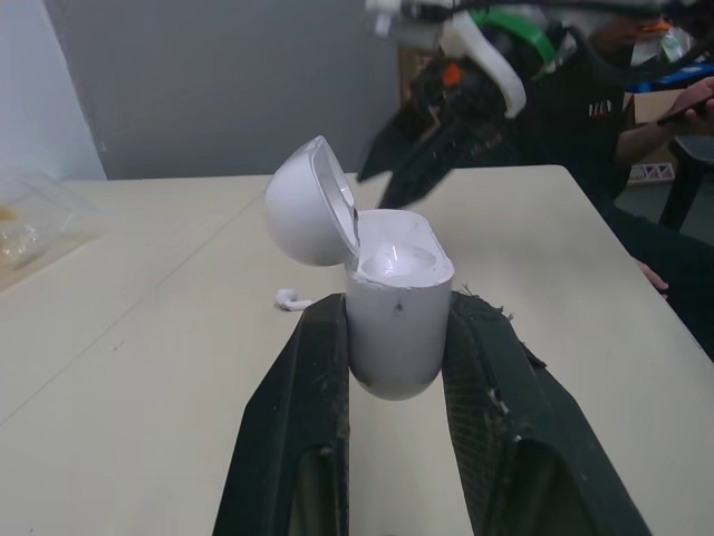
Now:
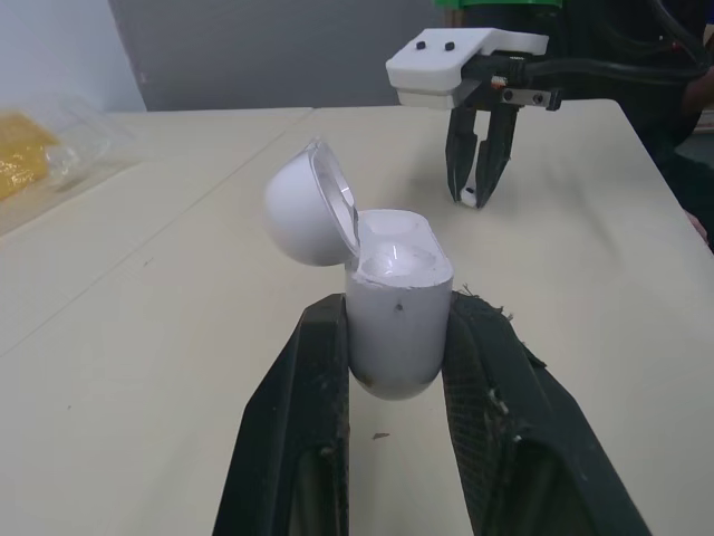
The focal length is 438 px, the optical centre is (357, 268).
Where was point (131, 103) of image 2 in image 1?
[89, 171]
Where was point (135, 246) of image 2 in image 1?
[102, 326]
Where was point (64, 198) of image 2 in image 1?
[19, 275]
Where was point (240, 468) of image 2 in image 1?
on the gripper
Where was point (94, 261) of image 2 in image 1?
[56, 345]
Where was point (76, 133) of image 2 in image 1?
[34, 207]
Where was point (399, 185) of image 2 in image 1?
hidden
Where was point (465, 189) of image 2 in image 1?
hidden
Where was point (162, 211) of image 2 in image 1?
[129, 286]
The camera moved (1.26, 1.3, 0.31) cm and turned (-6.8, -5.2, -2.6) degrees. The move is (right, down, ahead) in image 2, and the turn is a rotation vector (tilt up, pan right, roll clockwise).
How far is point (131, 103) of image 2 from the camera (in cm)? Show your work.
Match in image 1: (89, 171)
Lens distortion: small
Corrected for the turn = (89, 171) rotated by (6.8, 5.2, 2.6) degrees = (138, 110)
Shift in x = 138 - 131 = 7 px, too small to triangulate
Depth by eye ≈ 79.2 cm
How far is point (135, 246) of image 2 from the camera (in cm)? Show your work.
Match in image 1: (102, 326)
Lens distortion: small
Corrected for the turn = (102, 326) rotated by (6.8, 5.2, 2.6) degrees = (153, 262)
Shift in x = 153 - 135 = 18 px
Pixels from centre = 153 - 357 = -204 px
Depth = (focal length * move right - pixels from centre * move ahead) / shift = (438 * 1.26 - (-204) * 0.31) / 18 = (551.88 - (-63.24)) / 18 = 615.12 / 18 = 34.2 cm
